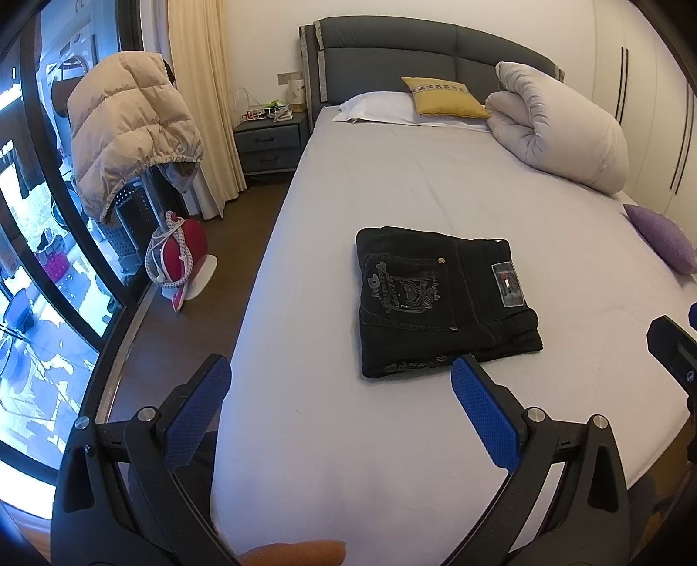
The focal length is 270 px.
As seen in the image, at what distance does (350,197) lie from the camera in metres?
0.54

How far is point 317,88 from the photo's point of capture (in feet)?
4.25

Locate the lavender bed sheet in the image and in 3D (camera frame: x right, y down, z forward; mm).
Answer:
(349, 457), at (6, 164, 212)

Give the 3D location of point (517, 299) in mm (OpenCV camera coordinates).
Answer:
(233, 22, 301)

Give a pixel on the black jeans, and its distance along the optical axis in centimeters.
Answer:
[444, 301], 30.9 centimeters

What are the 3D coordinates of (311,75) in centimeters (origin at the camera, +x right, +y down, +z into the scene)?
(-19.1, -126.0, 124.6)

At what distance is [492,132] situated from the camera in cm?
99.7

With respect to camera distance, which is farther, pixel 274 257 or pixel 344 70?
pixel 344 70

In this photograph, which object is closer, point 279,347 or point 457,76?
point 279,347

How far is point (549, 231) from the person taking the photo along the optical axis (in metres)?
0.46

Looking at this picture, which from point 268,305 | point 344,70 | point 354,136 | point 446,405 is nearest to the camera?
point 446,405

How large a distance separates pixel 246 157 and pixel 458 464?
1.71m

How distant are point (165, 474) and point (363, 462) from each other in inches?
8.55

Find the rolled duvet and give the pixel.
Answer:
(562, 126)

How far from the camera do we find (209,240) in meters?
1.33

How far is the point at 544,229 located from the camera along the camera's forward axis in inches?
18.18

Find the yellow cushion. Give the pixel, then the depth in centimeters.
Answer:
(444,98), 97.2 centimeters

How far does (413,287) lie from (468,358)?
226 millimetres

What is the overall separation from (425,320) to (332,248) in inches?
7.65

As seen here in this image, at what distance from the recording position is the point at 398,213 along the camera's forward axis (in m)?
0.49

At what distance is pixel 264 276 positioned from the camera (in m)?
0.38

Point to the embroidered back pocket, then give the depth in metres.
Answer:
[403, 285], 0.320 metres
